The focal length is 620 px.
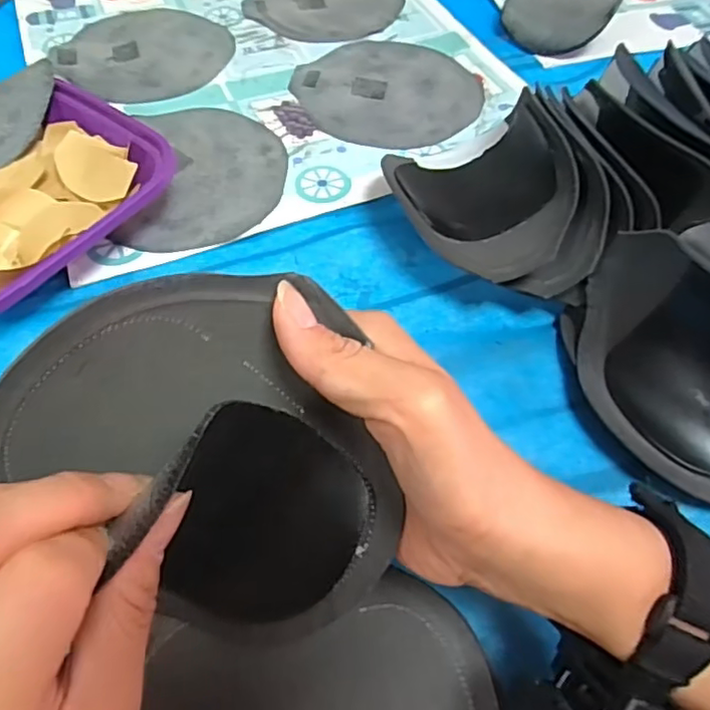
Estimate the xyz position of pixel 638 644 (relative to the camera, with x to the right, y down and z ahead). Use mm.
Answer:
(89, 91, 210)

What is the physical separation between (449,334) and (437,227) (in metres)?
0.065

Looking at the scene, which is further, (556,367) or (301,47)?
(301,47)

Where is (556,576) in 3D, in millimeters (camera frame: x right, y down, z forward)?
(60, 66, 197)

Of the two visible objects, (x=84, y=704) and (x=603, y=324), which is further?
(x=603, y=324)

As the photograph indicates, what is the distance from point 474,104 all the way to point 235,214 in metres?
0.226

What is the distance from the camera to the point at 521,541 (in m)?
0.193

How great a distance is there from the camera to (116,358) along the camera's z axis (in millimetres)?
197

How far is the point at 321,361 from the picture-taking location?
0.612ft

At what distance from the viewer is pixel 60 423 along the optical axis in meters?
0.199

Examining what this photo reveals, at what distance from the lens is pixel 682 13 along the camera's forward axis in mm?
603

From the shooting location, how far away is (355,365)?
7.32 inches

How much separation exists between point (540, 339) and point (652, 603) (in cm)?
18.9

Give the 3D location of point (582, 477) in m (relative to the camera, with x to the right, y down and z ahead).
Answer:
(0.116, 0.061, 0.330)

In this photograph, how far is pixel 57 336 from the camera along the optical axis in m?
0.181

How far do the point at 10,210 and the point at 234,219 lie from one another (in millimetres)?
146

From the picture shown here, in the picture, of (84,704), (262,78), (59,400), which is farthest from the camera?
(262,78)

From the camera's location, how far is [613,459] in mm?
333

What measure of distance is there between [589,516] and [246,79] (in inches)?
17.77

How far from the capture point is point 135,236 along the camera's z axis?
0.404 meters

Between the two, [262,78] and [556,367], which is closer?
[556,367]

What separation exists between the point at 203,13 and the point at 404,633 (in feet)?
1.877

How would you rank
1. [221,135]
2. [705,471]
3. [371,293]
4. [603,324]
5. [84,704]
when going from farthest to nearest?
1. [221,135]
2. [371,293]
3. [603,324]
4. [705,471]
5. [84,704]
